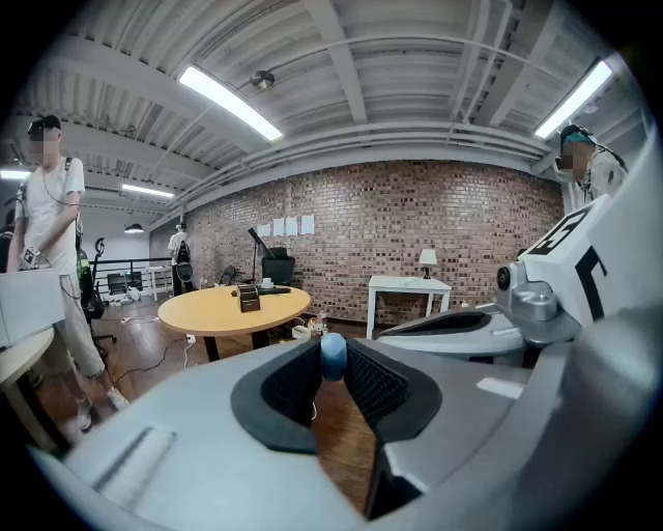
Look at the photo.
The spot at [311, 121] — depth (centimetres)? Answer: The camera is 183.1 centimetres from the spot at [311, 121].
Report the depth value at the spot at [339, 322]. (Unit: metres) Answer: It's roughly 2.297 metres from the lens.
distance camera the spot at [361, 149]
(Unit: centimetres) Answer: 208.1 centimetres or so.
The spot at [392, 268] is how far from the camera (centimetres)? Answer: The camera is 203.8 centimetres from the spot at [392, 268].
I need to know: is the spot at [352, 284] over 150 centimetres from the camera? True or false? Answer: true
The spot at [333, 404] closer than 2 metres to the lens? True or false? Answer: true
